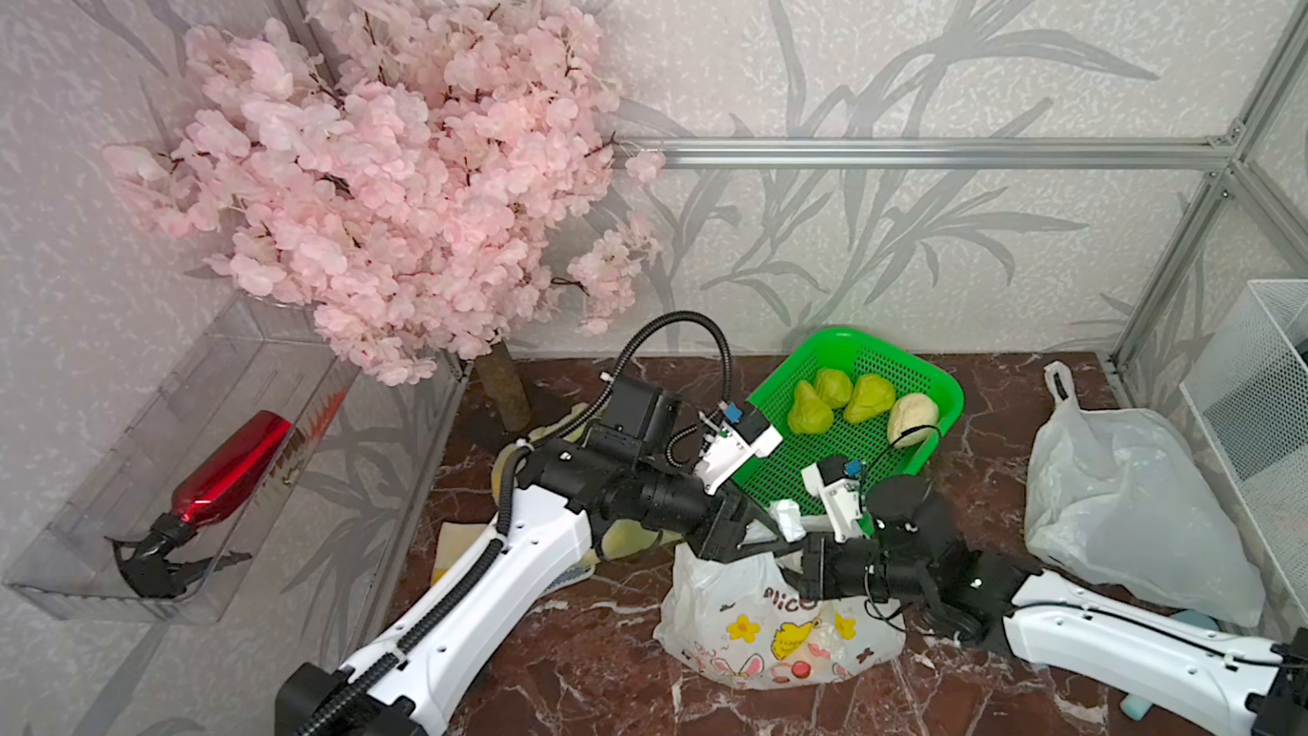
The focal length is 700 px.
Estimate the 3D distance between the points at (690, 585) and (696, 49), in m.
0.660
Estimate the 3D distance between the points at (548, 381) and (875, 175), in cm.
63.1
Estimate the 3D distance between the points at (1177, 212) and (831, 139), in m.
0.545
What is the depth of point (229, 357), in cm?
75.3
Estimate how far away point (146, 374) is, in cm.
65.5
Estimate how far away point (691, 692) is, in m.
0.869
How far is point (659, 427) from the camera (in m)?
0.635
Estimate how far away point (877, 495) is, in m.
0.635
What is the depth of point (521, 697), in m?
0.868
